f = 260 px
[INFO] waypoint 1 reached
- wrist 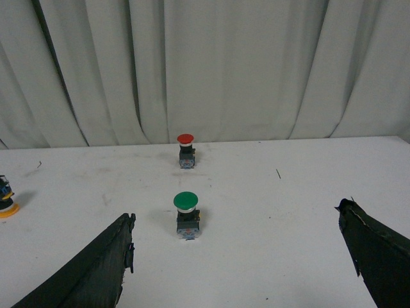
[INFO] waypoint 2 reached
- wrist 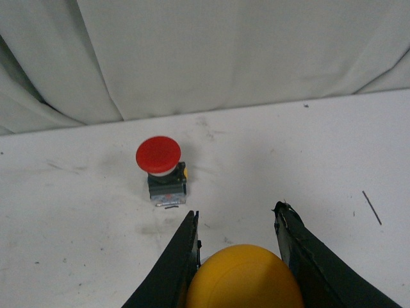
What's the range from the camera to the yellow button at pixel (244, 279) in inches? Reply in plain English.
The yellow button at pixel (244, 279) sits about 2.8 in away.
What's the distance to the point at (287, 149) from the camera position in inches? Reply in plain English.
Its depth is about 12.2 in.
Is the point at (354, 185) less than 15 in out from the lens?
yes
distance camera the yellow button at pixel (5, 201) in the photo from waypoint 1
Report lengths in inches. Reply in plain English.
Somewhere near 18.5 in.
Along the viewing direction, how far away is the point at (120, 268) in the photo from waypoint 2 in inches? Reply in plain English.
Maybe 9.2 in.
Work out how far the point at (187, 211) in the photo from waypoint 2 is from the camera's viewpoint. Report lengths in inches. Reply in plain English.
The camera is 10.4 in from the point at (187, 211) in the photo from waypoint 2.
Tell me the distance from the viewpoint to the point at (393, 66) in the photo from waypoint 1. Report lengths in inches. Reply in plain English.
The point at (393, 66) in the photo from waypoint 1 sits about 23.1 in away.
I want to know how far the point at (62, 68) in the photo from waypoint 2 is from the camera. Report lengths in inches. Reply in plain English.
9.6 in, roughly.
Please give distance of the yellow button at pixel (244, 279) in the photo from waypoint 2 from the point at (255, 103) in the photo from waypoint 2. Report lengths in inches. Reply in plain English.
Straight line: 11.7 in.
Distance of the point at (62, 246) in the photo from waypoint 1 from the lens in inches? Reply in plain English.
It's roughly 16.5 in from the lens.
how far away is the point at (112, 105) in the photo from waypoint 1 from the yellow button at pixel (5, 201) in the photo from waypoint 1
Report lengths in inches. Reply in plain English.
Roughly 11.7 in in a straight line.
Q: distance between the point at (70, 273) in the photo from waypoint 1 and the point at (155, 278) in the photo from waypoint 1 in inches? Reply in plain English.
Roughly 13.1 in.
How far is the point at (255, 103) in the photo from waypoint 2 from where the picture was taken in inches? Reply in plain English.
13.5 in.
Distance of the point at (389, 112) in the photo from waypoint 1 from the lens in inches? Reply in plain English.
I'd say 26.4 in.
